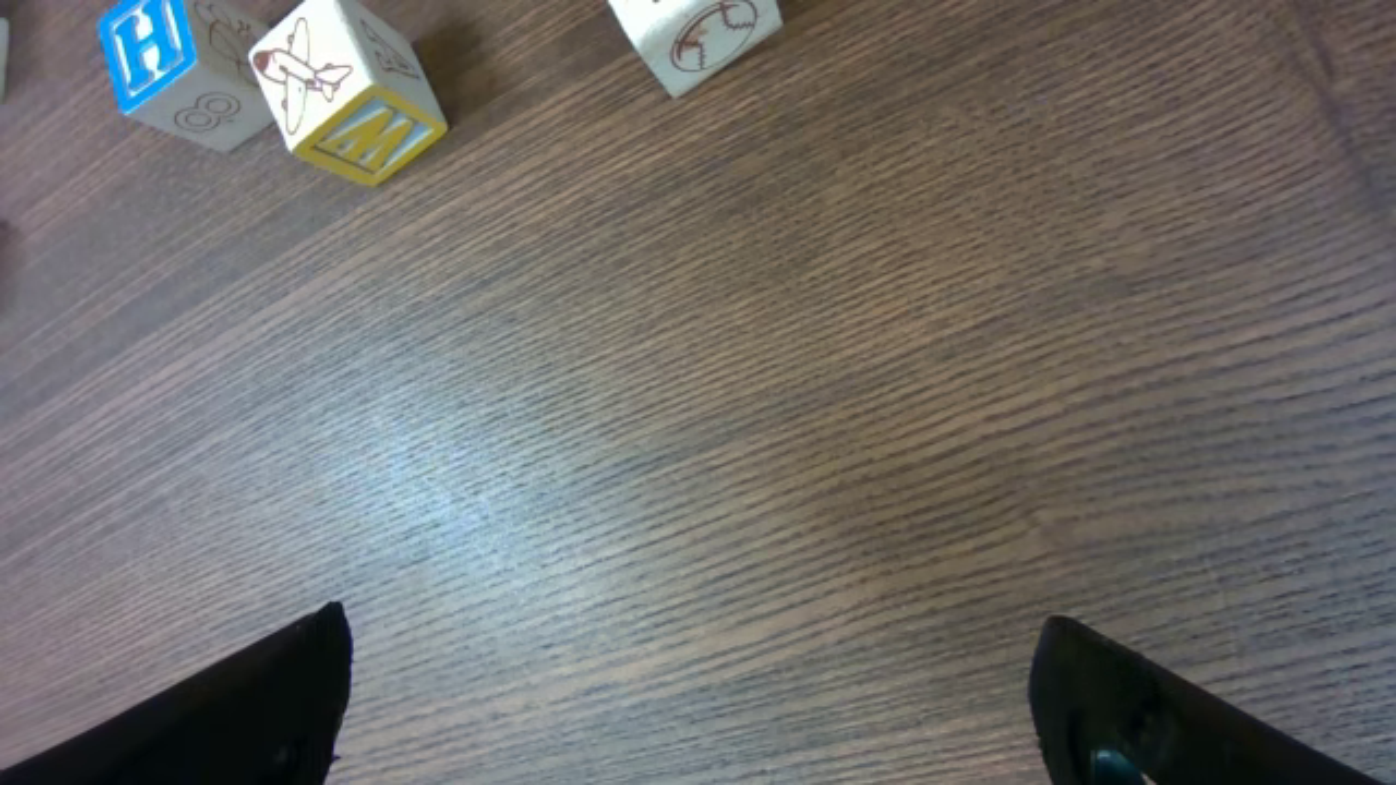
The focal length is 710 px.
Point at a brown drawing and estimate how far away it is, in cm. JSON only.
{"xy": [284, 66], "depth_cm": 17.4}
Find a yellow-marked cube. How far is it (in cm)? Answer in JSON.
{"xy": [337, 66], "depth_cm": 17.0}
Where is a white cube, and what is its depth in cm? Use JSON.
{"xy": [690, 33], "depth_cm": 15.4}
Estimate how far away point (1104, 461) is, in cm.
14.3
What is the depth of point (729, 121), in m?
0.17
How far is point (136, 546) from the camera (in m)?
0.23
